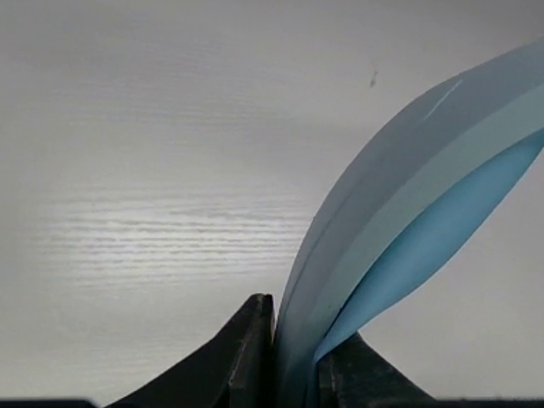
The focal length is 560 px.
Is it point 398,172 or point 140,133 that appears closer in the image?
point 398,172

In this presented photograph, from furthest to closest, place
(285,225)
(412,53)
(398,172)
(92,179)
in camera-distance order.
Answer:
(412,53)
(285,225)
(92,179)
(398,172)

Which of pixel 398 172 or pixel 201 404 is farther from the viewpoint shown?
pixel 398 172

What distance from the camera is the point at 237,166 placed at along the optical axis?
0.413 meters

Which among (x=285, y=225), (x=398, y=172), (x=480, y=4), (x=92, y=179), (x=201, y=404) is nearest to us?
(x=201, y=404)

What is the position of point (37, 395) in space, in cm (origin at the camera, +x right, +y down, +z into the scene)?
(-13.3, 10.9, 31.6)

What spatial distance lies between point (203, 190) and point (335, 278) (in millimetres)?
301

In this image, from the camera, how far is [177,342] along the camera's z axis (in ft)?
1.173

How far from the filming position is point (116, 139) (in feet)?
1.247

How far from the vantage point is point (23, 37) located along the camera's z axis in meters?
0.374

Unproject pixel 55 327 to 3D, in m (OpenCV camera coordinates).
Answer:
(-0.127, 0.073, 0.330)

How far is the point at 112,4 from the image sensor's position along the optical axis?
408 millimetres

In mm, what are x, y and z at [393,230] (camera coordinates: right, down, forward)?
(22, 5, 99)

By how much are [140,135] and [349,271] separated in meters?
0.310

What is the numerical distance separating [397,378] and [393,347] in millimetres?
358

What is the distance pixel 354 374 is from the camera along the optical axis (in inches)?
3.48

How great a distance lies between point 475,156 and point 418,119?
13mm

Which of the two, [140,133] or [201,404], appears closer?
[201,404]

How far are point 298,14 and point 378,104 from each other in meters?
0.102

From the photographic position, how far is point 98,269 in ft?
1.148

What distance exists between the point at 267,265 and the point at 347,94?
17.3 cm

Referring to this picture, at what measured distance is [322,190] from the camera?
43.9 centimetres

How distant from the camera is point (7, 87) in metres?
0.360
